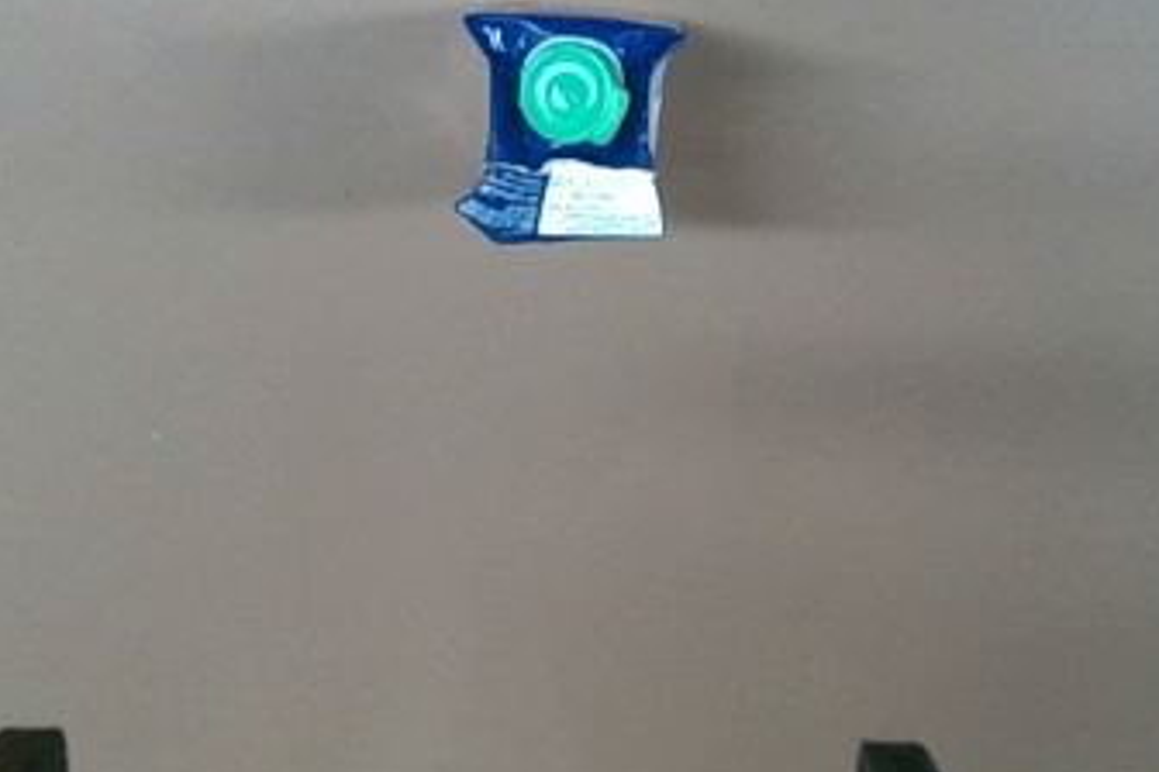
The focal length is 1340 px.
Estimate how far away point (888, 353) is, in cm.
63.5
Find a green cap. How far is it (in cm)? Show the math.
Location: (574, 91)
Edges: (519, 91), (626, 91)
Size in pixels = 626 - 519 = 107 px
Actual size: about 3.3 cm
Distance from the camera = focal length * actual size / size in pixels = 1340 * 3.3 / 107 = 41.3 cm
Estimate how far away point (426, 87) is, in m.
0.614
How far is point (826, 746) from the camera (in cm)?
68.6
